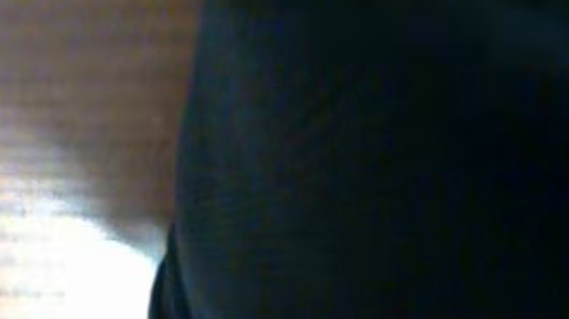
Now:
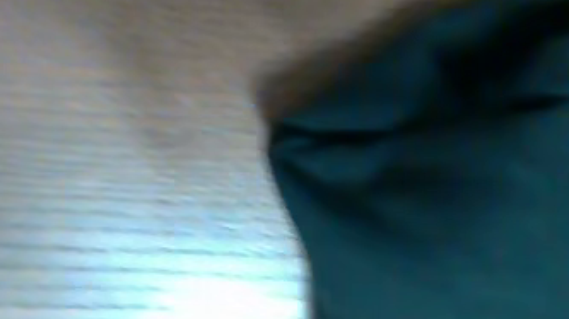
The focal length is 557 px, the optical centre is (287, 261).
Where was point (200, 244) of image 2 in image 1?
out of view
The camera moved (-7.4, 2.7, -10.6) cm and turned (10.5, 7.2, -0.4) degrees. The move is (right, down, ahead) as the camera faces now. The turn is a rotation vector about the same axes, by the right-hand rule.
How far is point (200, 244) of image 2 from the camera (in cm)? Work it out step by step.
In image 1: out of view, so can't triangulate
Depth: about 19.7 cm
